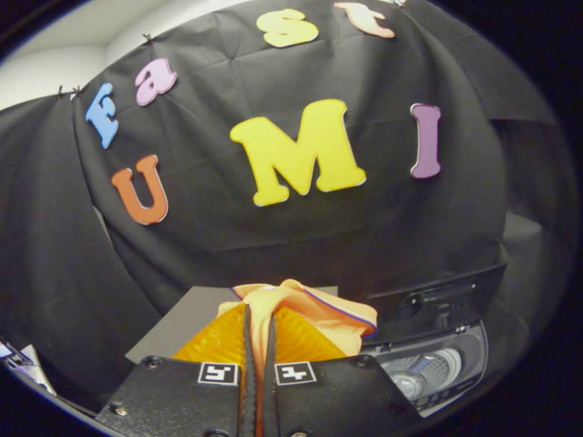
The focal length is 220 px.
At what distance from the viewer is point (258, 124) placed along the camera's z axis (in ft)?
1.870

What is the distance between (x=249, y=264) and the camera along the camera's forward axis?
2.602 feet

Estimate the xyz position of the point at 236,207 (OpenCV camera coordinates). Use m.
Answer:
(-0.182, -0.044, 0.699)

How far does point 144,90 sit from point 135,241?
77.3cm

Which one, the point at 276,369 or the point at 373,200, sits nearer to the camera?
the point at 276,369

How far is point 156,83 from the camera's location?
20.29 inches

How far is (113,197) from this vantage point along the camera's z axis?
29.81 inches

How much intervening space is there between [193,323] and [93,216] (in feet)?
2.990

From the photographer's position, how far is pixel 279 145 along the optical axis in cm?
59.2

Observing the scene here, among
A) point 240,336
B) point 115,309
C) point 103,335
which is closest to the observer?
point 240,336

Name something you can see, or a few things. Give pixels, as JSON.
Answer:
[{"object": "grey worktop", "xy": [181, 326]}, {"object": "washing machine", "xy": [433, 370]}]

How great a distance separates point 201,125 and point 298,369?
72.4 cm

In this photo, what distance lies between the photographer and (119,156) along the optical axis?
66.4 cm

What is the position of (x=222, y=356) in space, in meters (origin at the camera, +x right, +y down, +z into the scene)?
(-0.028, 0.071, 0.074)

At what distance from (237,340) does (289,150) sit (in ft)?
1.925

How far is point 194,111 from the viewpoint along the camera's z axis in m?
0.567

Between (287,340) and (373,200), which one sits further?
(373,200)

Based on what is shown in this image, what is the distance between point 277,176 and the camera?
63.6cm
